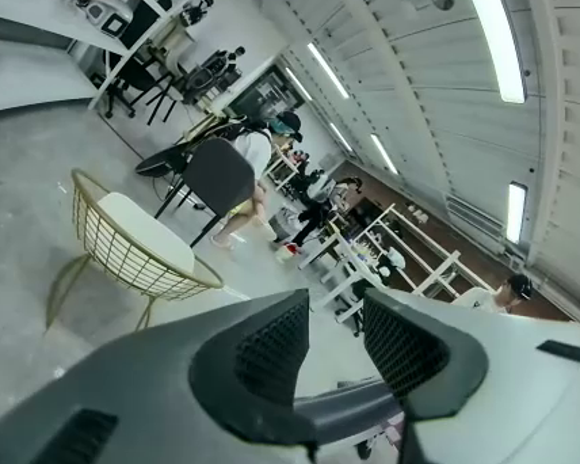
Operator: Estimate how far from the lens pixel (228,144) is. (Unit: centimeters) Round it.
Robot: 113 cm
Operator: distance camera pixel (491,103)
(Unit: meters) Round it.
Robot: 1.18 m
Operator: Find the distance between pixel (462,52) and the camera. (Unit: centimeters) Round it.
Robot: 102 cm
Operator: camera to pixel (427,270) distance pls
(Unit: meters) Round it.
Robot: 3.42 m
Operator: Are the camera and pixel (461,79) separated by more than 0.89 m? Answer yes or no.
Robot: yes
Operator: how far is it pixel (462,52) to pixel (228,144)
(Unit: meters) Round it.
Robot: 2.28 m
